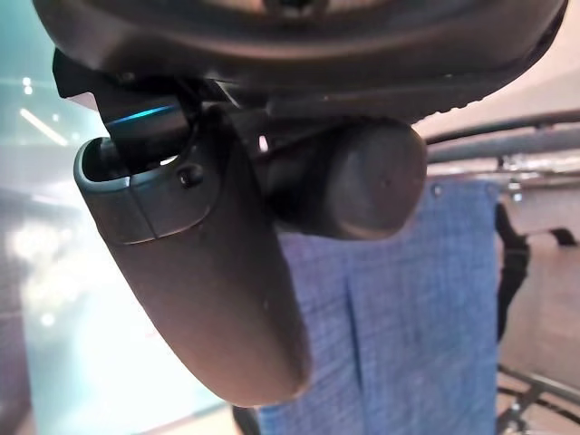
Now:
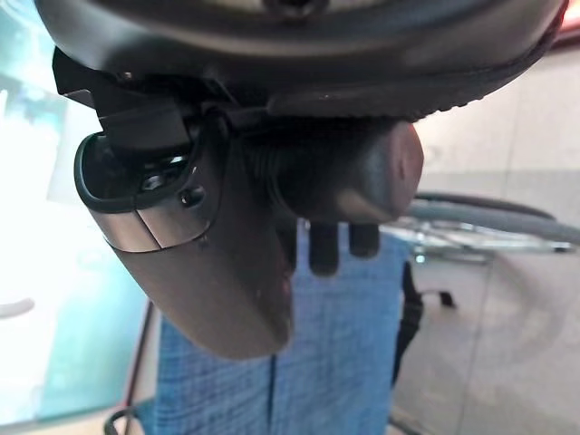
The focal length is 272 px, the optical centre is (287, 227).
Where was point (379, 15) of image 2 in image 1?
on the gripper
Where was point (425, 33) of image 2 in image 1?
on the gripper
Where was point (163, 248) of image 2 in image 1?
on the gripper
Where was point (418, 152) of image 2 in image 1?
on the gripper
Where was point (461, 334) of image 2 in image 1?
out of view
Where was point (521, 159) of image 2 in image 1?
out of view
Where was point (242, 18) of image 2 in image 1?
on the gripper
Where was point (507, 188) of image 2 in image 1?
out of view
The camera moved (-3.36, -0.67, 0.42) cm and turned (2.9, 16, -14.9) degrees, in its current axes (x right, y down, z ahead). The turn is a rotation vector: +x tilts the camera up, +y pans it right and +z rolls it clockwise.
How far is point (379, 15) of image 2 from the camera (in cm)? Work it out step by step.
Match in image 1: it moves with the camera, so can't triangulate
Depth ≈ 3.9 cm
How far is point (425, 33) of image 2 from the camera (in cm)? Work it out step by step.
Match in image 1: it moves with the camera, so can't triangulate
Depth ≈ 4.0 cm
